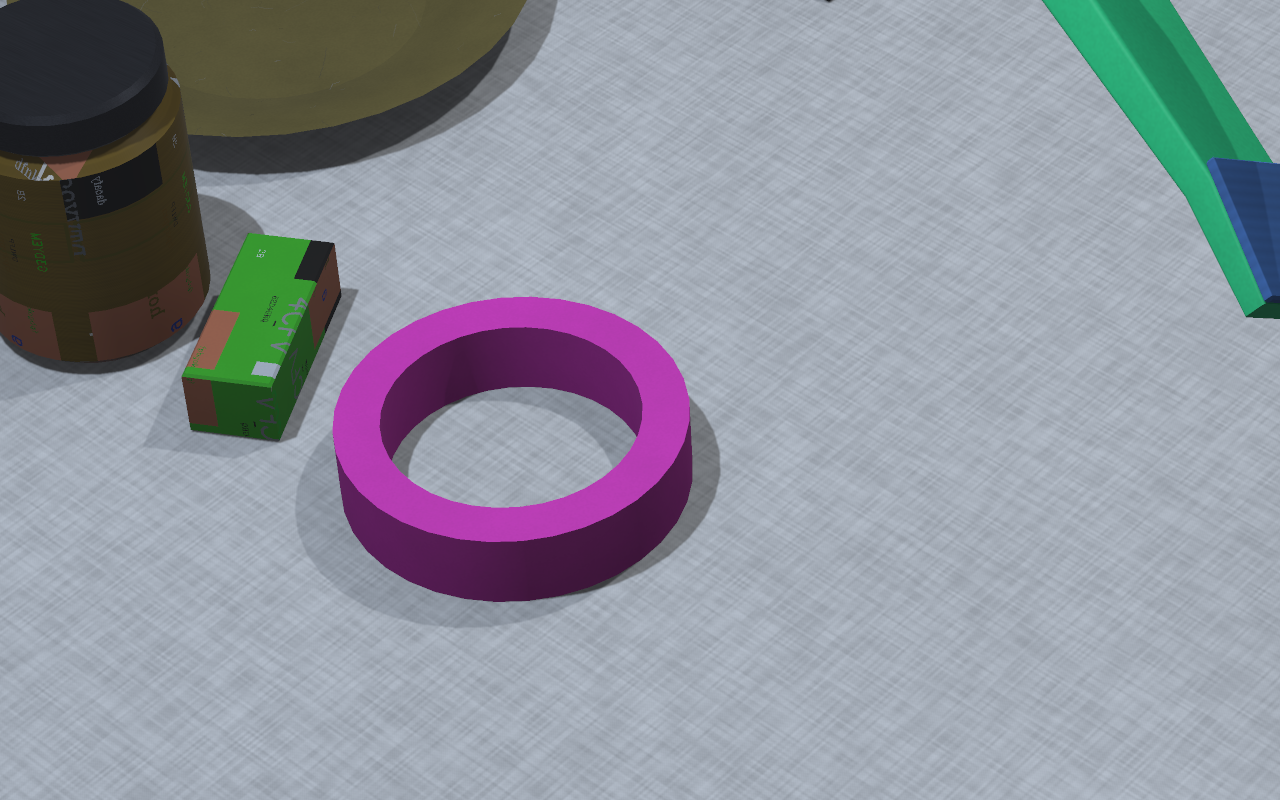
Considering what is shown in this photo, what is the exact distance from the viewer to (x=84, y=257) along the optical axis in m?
1.111

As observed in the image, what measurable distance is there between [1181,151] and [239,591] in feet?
1.574

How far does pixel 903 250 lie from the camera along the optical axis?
1168 mm

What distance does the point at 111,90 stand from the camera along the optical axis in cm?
108.8

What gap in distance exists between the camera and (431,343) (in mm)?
1111

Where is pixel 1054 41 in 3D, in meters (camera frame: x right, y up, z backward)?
(0.137, 0.118, -1.242)

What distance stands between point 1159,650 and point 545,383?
0.679 feet

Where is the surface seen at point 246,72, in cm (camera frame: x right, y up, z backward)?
(-13.0, 10.8, -124.3)

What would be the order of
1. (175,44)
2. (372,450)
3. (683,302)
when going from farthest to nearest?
(175,44) → (683,302) → (372,450)

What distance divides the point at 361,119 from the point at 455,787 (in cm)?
29.3

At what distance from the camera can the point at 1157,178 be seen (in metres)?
1.188

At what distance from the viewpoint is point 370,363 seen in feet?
3.627

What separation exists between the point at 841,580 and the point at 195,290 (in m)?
0.226

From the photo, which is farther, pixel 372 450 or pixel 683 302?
pixel 683 302

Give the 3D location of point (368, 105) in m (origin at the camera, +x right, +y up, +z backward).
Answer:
(-0.087, 0.094, -1.206)

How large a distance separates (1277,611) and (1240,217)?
0.422 metres

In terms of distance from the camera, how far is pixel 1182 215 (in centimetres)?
117.4

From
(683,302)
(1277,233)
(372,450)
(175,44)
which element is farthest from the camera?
(175,44)

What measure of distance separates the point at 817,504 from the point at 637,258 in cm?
12.3

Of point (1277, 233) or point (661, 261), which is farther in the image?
point (661, 261)

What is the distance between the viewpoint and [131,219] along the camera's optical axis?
1.109 meters

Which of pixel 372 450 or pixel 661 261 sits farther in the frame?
pixel 661 261

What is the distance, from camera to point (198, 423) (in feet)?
3.673
